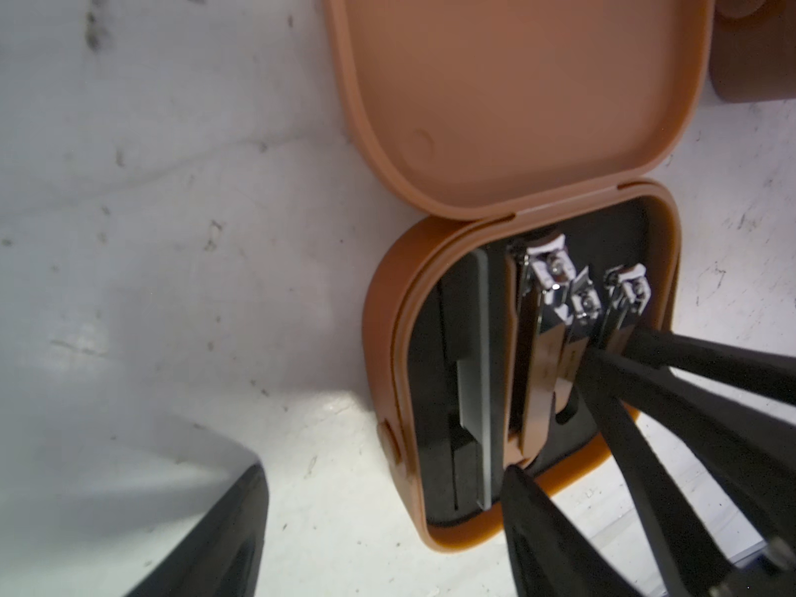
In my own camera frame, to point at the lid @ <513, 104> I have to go up.
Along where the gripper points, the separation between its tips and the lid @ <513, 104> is 27 mm.
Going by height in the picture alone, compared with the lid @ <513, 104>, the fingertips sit lower.
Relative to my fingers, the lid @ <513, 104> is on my right.
